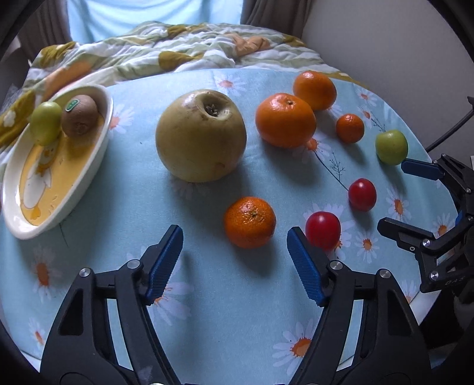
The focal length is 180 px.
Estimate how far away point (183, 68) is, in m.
0.420
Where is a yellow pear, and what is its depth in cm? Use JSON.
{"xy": [201, 135], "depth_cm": 10.7}
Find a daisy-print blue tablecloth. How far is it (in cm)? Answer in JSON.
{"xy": [207, 296], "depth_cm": 11.1}
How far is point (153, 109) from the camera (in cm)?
18.6
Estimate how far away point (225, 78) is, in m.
0.227
